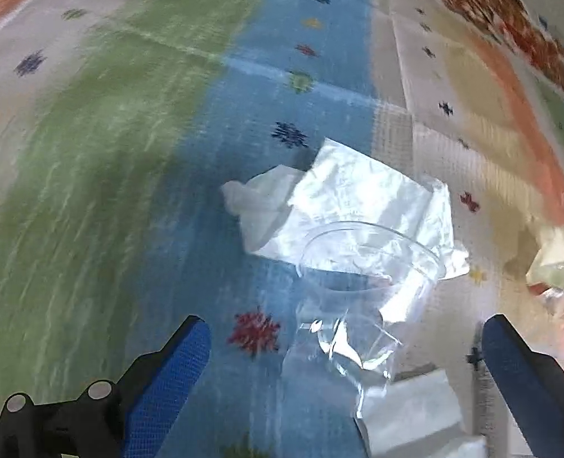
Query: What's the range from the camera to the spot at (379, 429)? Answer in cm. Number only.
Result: 13.8
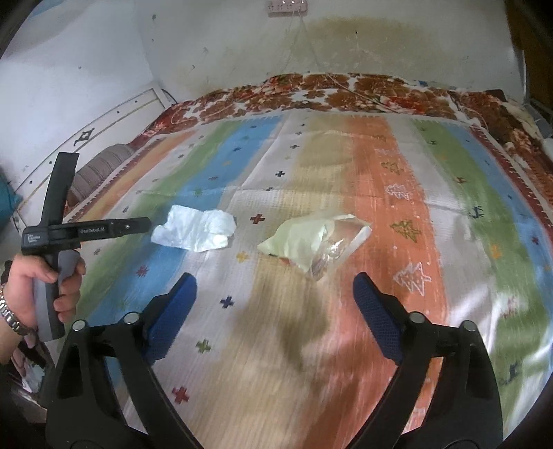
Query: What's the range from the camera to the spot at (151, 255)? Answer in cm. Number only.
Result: 27.8
